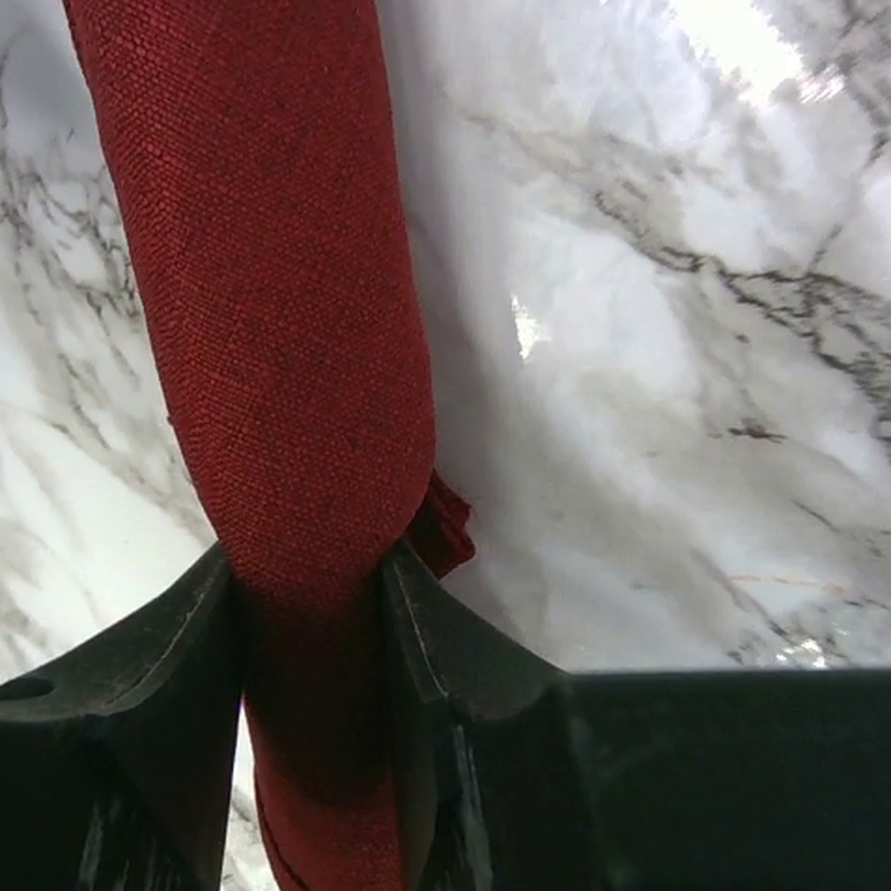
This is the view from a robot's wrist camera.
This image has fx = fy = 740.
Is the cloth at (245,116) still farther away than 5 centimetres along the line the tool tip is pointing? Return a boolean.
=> false
